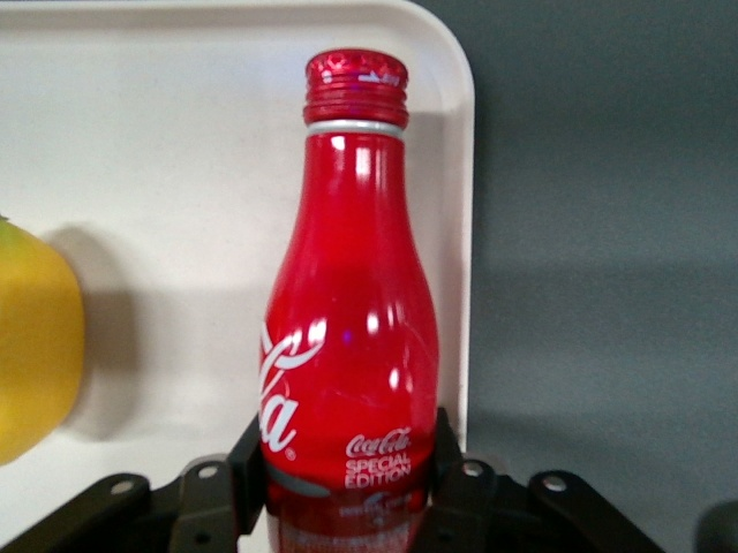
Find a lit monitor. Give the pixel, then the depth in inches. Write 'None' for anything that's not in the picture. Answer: None
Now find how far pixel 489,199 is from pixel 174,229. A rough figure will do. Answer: Approx. 5 inches.
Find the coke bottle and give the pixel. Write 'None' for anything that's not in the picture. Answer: 352,347
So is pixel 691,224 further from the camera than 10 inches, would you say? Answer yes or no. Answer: No.
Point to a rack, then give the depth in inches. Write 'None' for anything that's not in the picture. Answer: None
